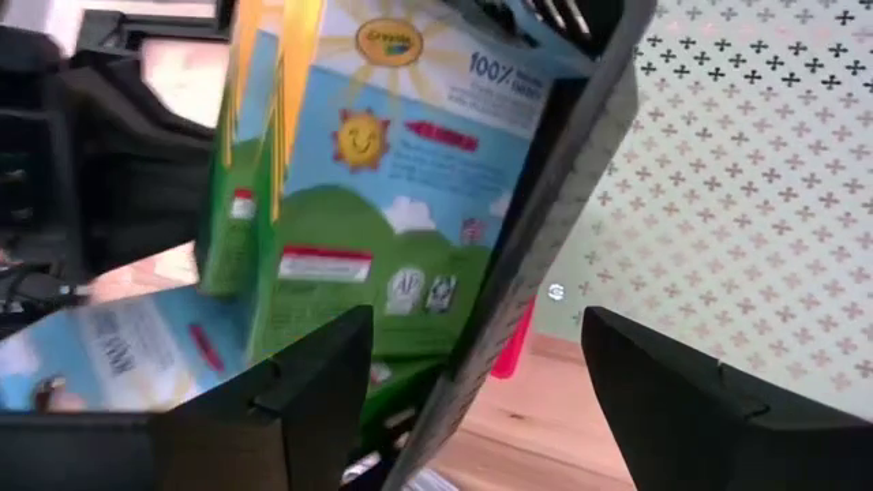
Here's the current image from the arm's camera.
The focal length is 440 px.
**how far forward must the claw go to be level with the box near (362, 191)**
around 0.009 metres

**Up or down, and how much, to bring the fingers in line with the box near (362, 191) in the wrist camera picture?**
0.031 metres up

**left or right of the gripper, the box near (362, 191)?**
left

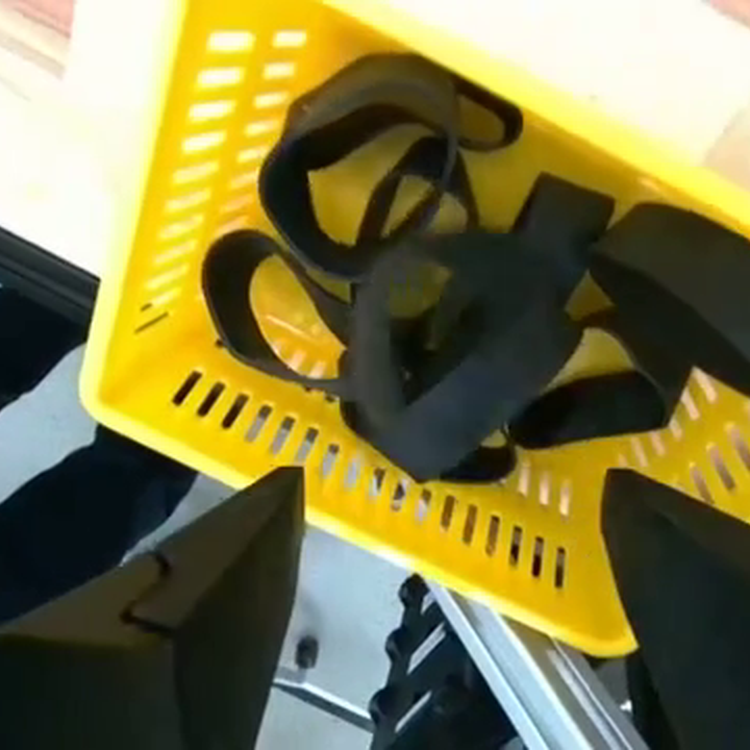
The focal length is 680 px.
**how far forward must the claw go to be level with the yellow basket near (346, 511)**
around 0.054 metres

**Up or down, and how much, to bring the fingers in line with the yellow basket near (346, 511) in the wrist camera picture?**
0.037 metres down

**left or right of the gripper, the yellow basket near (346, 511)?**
left

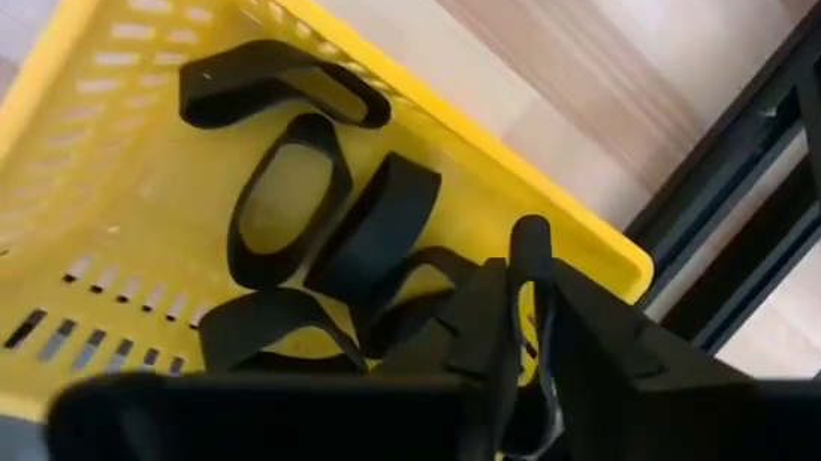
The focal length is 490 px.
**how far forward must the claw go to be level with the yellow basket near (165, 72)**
around 0.038 metres

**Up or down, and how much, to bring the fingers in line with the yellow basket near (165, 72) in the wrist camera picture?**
0.041 metres up

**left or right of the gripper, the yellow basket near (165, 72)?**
left

